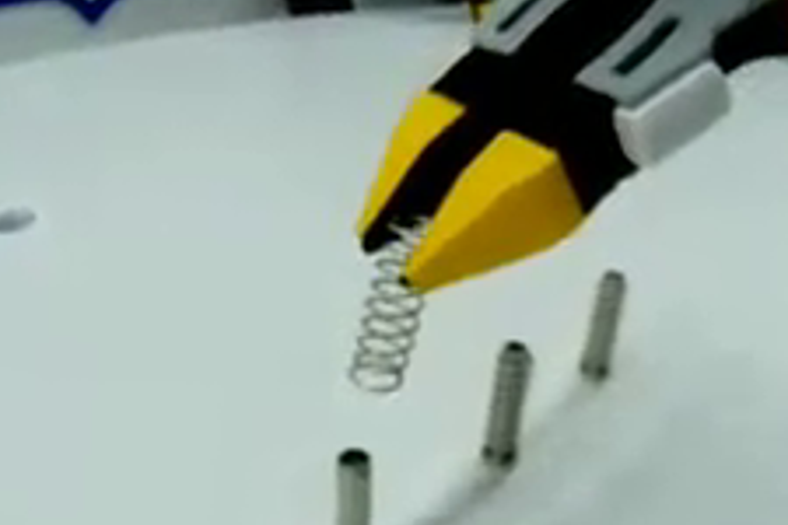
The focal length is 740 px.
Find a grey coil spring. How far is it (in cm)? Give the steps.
Pixel: (394, 306)
Opposite edges: (375, 393), (409, 225)
Apparent span = sqrt((409 - 375)^2 + (393 - 225)^2) = 171 px
Physical span: about 4.8 cm
Depth = focal length * physical span / apparent span = 740 * 4.8 / 171 = 20.8 cm
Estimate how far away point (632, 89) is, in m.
0.18
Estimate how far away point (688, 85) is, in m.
0.18
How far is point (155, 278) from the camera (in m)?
0.43
